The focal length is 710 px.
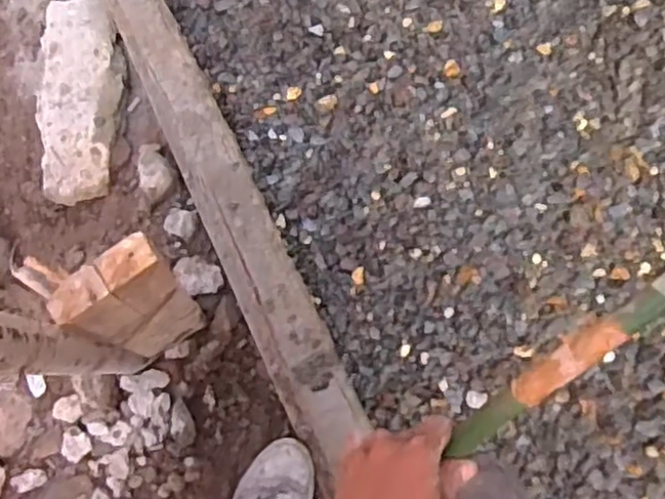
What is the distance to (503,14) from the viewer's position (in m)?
1.228

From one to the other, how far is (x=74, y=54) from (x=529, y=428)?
0.980m

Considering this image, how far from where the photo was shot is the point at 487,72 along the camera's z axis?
3.866 feet

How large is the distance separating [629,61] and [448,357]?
56.9 cm

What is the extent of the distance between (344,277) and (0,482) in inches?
23.32

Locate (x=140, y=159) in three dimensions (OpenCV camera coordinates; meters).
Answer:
(-0.341, -0.160, 1.230)

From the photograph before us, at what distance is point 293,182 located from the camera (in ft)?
3.665

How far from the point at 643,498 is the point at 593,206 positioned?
16.25 inches

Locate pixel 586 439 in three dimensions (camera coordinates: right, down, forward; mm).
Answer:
(350, 258, 1127)

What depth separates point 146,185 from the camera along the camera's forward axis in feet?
4.020

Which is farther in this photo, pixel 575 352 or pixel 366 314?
pixel 366 314

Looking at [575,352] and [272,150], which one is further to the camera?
[272,150]

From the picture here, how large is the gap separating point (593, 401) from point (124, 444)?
2.269 ft

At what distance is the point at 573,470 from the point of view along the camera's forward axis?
110.6cm

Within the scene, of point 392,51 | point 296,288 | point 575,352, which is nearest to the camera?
point 575,352

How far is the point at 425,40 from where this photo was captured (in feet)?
3.893

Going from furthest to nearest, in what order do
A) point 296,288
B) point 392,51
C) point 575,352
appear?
1. point 392,51
2. point 296,288
3. point 575,352

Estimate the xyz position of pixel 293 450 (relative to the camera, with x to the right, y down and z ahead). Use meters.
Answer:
(-0.068, 0.307, 1.181)

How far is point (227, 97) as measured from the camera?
1.146m

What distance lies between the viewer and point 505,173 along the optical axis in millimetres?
1143

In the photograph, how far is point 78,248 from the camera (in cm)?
121.7

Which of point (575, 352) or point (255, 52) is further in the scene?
point (255, 52)

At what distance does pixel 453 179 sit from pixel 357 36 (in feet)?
0.977
